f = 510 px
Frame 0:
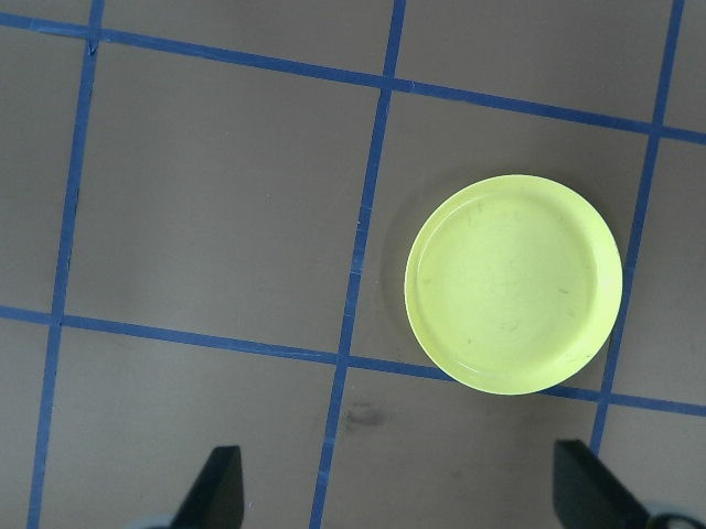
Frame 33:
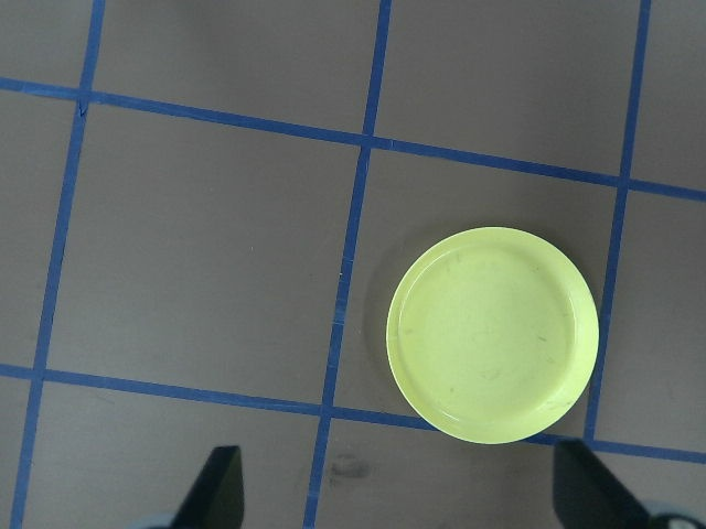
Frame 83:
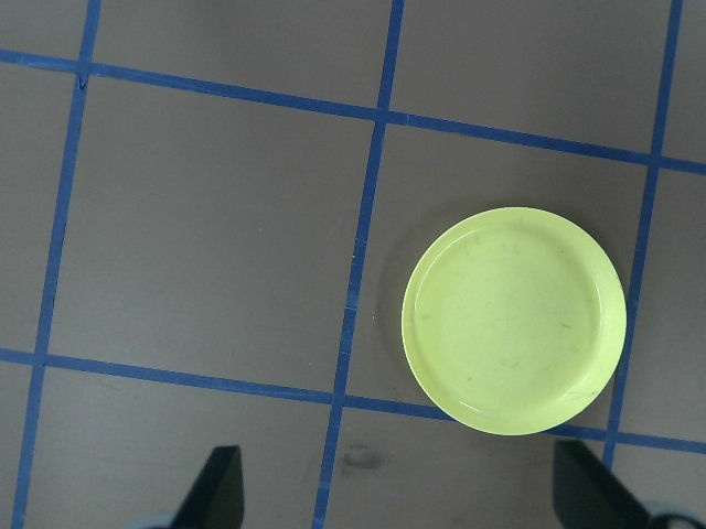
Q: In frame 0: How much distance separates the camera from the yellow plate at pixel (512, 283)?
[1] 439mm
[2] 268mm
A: 1
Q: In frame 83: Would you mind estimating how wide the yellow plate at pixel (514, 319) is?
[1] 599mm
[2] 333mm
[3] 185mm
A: 3
